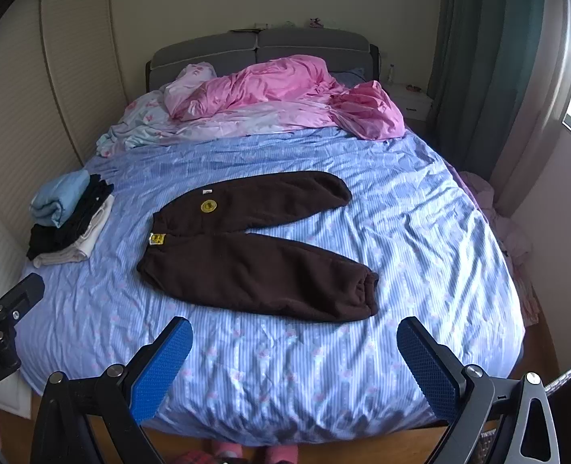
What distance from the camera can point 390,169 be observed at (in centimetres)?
74.9

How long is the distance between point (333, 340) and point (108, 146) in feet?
4.335

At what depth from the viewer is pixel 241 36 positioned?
147.4 centimetres

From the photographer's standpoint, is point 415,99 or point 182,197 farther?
point 415,99

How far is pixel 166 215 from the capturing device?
59.4cm

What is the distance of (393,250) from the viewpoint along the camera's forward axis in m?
0.545

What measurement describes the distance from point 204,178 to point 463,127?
72.53 inches

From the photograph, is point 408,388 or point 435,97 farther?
point 435,97

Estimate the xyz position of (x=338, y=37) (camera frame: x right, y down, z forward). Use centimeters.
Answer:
(39.6, -154.1, 147.7)

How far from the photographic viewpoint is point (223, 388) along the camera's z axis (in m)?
0.386

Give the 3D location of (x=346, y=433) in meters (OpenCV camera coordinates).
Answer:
(0.131, 0.439, 0.400)

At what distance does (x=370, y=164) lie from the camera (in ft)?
2.508

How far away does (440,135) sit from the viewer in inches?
66.88

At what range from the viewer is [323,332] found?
1.452ft

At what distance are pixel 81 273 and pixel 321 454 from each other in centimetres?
97.7

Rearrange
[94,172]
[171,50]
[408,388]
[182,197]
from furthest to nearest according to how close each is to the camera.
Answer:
[171,50] > [94,172] > [182,197] > [408,388]

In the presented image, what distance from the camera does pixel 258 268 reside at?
50.8cm

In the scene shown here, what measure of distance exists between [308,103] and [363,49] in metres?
1.214

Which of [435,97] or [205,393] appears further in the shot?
[435,97]

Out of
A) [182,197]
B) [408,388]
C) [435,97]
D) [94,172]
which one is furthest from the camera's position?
[435,97]

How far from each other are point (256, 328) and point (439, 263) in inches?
17.57

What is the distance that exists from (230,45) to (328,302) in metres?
1.964

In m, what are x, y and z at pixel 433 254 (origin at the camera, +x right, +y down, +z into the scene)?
(0.364, 0.051, 0.533)
